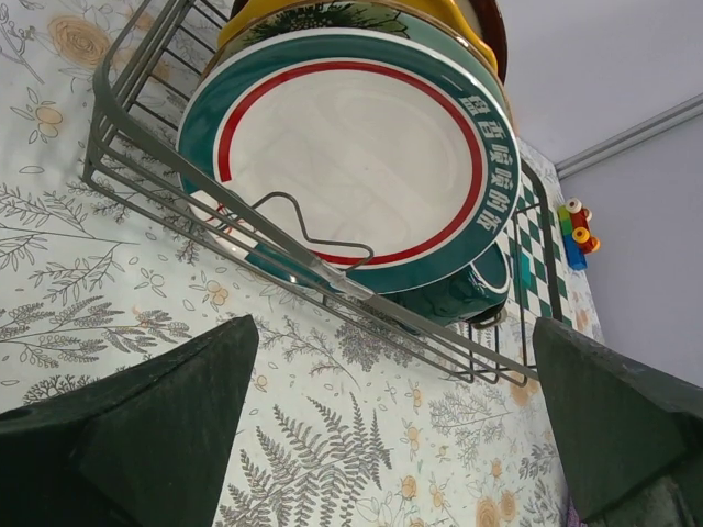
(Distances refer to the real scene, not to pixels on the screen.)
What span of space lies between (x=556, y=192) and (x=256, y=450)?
0.825 m

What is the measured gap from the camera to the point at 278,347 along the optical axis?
0.348 metres

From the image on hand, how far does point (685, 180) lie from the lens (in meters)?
0.807

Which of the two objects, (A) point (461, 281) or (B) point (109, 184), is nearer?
(B) point (109, 184)

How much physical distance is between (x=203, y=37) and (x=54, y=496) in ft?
1.330

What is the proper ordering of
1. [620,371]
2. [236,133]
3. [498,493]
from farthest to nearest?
[498,493], [236,133], [620,371]

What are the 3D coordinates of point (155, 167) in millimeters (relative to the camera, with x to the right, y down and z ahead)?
(-131, -65, 331)

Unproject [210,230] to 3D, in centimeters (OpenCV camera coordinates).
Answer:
(-8.8, -2.1, 30.7)

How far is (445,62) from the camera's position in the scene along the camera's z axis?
0.219 meters

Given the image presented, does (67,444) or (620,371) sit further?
(620,371)

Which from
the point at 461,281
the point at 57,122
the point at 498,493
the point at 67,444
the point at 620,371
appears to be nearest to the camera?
the point at 67,444

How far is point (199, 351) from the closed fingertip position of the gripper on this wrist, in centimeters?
6.0

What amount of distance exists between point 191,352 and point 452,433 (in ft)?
1.275

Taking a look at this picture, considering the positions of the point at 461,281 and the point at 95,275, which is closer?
the point at 95,275

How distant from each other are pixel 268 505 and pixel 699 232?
848mm

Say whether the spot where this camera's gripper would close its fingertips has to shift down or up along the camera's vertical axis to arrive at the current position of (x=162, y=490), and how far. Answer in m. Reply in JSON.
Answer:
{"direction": "down", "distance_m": 0.024}

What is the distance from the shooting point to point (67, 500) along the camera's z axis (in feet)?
0.227

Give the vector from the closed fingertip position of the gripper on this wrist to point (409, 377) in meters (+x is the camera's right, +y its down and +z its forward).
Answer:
(0.041, 0.085, 0.284)

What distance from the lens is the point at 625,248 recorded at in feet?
2.834

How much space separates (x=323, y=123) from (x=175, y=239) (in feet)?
0.434

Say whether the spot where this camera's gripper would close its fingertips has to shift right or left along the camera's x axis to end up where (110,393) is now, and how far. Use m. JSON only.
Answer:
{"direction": "left", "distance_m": 0.056}

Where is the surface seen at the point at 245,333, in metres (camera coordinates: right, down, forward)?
(-0.030, 0.020, 0.141)

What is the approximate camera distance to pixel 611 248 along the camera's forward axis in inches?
34.82

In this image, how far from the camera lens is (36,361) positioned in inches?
9.82

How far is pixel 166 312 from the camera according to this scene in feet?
0.991

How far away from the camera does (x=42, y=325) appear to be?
0.257 meters

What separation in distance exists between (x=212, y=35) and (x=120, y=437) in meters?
0.401
